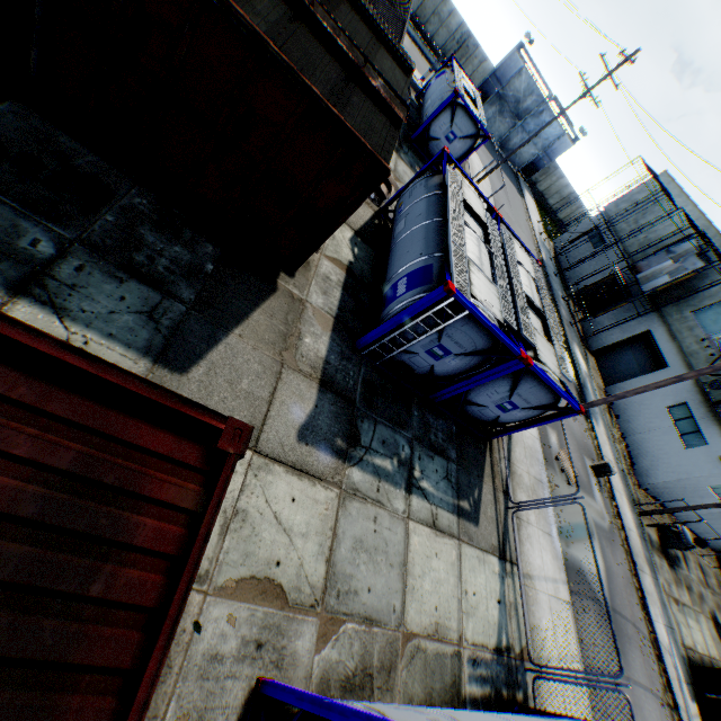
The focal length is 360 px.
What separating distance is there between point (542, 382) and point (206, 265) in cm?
855

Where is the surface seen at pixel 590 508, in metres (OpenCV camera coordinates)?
(10.30, 6.63, 16.12)

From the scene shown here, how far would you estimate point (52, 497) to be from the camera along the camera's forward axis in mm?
2188

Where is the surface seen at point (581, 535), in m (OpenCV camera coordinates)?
(8.83, 6.99, 14.38)

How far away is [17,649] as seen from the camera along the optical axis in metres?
1.87

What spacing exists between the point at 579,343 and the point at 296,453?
1071 inches

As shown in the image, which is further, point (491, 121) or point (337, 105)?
point (491, 121)

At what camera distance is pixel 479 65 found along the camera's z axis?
34.6 m

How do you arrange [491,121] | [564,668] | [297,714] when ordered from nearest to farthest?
[297,714], [564,668], [491,121]

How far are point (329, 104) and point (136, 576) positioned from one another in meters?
6.40

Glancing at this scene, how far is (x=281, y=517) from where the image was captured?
6.14 m

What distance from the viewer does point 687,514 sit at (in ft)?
79.6

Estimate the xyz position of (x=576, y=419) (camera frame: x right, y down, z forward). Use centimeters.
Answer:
(1188, 326, 1986)

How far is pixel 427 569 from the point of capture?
25.9ft

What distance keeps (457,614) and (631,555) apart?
1407 centimetres

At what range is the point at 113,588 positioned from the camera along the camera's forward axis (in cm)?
221

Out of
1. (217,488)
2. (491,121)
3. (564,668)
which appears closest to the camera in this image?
(217,488)

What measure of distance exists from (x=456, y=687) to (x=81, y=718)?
776 cm

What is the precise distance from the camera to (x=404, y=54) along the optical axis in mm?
8984

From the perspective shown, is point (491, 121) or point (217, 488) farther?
point (491, 121)

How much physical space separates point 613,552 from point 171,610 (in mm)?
19588

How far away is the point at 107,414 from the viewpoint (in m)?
2.55

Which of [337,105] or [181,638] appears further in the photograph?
[337,105]
